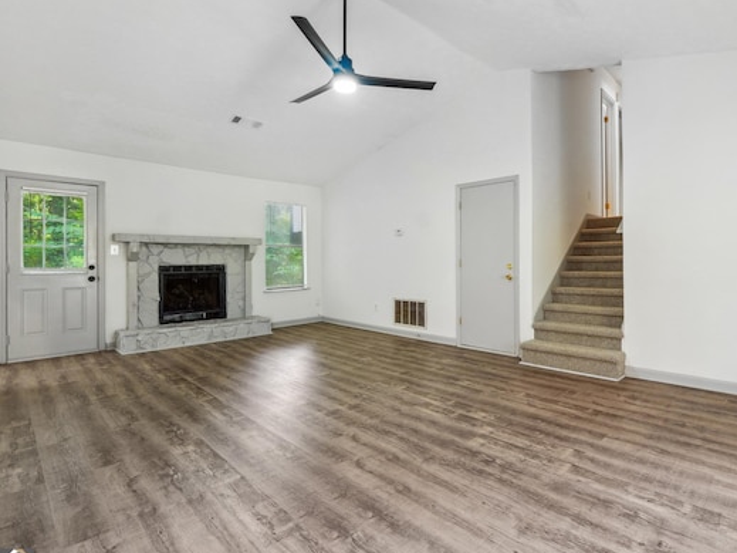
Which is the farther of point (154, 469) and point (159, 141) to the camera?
point (159, 141)

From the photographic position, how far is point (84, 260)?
5.73 m

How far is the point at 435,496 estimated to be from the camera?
6.92 ft

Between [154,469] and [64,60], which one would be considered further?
[64,60]

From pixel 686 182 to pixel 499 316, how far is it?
2.38m

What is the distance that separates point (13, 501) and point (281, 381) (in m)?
2.17

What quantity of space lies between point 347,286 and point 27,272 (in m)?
4.25

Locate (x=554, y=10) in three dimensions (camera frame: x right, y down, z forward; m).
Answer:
(1.55, -2.21, 3.41)

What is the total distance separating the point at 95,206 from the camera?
5.77 m

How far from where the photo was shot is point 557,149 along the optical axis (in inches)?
211

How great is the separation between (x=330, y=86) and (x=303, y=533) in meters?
3.21

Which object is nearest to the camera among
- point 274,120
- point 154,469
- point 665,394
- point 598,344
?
point 154,469

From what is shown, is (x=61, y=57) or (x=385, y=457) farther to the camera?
(x=61, y=57)

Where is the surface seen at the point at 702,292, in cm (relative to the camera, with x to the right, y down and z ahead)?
(303, 14, 364)

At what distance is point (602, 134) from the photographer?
22.2 feet

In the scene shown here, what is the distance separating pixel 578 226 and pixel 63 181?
22.4 feet

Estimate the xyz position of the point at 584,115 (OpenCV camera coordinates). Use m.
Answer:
(3.23, -2.39, 6.10)

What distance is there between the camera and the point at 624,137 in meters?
4.08

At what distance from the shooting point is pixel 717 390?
11.6ft

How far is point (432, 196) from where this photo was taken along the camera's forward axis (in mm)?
5946

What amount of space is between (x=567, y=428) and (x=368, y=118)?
4.53m

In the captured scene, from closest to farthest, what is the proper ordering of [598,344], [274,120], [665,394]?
[665,394] → [598,344] → [274,120]

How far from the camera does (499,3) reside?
347cm
